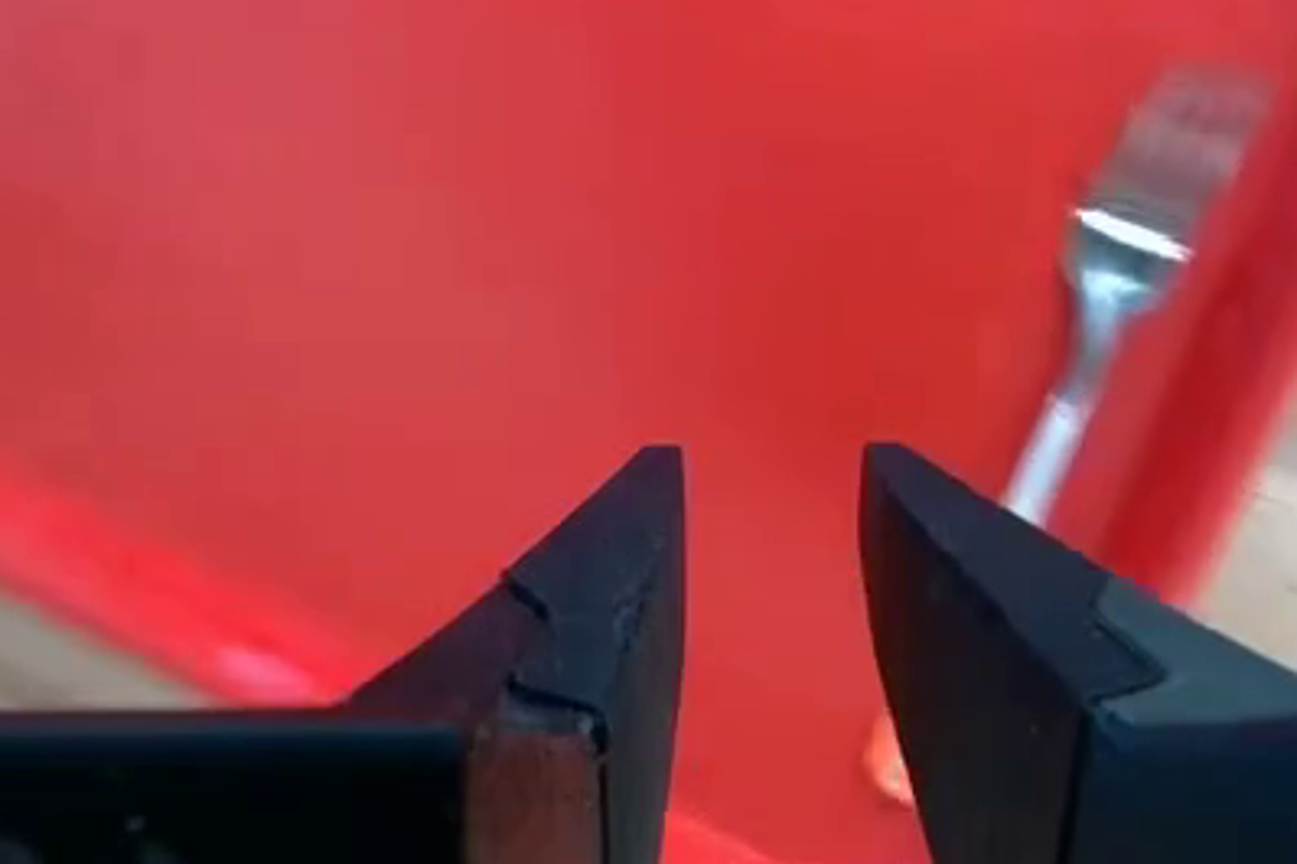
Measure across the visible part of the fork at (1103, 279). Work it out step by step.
Real span ≈ 2.5 cm
Edges: (1065, 258), (1151, 305)
Span in the image = √((1151 - 1065)² + (305 - 258)²) = 98 px
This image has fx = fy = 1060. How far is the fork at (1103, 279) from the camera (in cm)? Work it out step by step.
Distance = focal length × real span / span in the image = 1060 × 2.5 / 98 = 27.0 cm
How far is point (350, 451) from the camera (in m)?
0.30
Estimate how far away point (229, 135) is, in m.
0.31
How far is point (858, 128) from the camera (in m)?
0.29
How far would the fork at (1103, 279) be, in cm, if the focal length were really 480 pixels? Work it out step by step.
Distance = focal length × real span / span in the image = 480 × 2.5 / 98 = 12.2 cm
